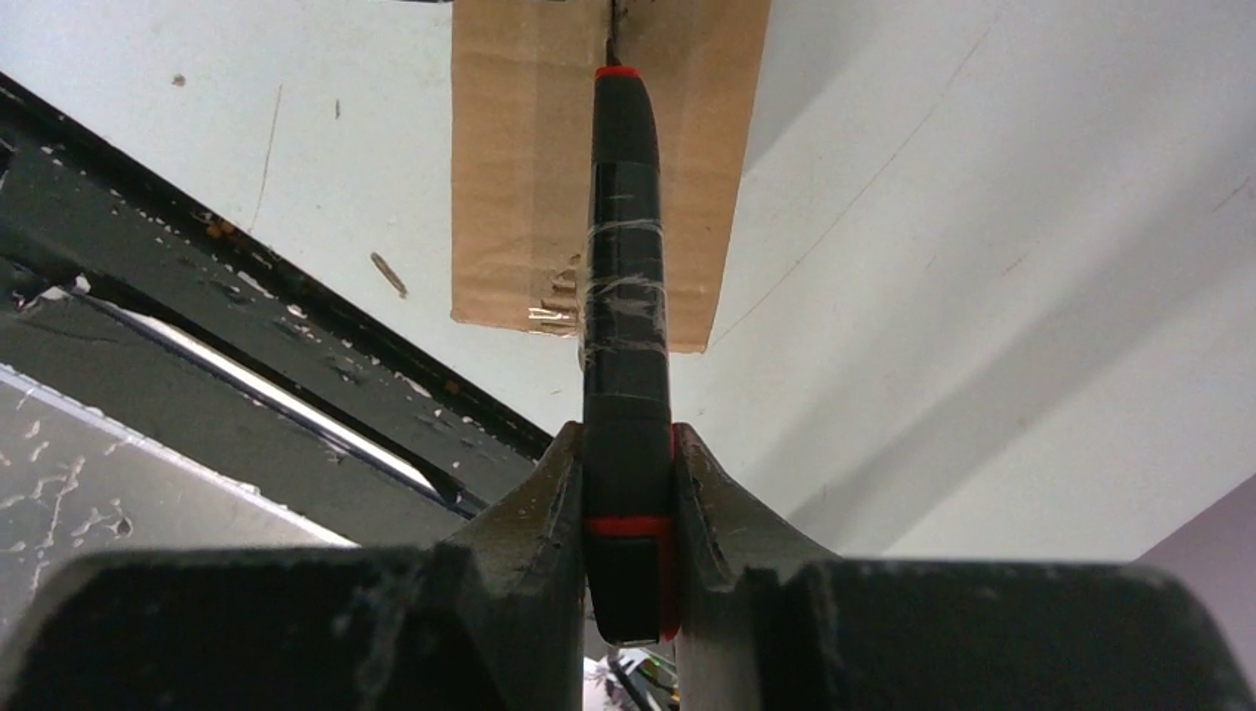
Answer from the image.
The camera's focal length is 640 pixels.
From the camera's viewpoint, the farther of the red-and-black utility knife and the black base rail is the black base rail.
